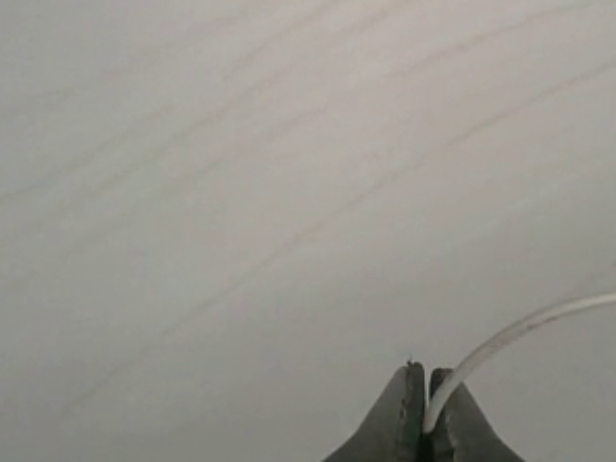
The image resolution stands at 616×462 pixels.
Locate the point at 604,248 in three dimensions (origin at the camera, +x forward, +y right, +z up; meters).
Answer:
(0.435, 0.165, -0.009)

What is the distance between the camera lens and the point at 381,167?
1.400 feet

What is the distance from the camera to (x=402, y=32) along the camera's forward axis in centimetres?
41.1

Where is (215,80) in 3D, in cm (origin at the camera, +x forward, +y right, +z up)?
(41.8, -4.4, 7.4)

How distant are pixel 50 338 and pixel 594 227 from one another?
297 mm

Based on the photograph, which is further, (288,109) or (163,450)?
(163,450)

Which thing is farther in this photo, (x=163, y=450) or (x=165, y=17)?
(x=163, y=450)

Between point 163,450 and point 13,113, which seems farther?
point 163,450

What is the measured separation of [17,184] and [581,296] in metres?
0.302

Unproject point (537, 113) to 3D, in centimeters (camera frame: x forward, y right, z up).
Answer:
(41.9, 12.1, 6.2)

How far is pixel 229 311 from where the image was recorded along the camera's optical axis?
445 millimetres

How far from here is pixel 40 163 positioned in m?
0.429

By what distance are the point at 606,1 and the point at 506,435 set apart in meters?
0.247

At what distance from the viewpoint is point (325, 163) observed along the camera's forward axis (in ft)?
1.400

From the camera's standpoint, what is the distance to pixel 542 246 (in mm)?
435

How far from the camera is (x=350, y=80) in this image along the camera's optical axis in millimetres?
417

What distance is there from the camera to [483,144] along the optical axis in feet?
1.388

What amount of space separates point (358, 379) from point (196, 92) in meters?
0.176

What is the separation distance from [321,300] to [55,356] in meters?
0.144

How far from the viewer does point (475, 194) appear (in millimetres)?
429
